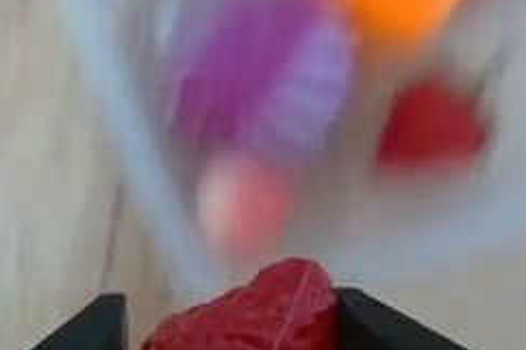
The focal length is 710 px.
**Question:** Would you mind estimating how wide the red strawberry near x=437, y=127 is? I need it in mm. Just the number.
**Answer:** 29

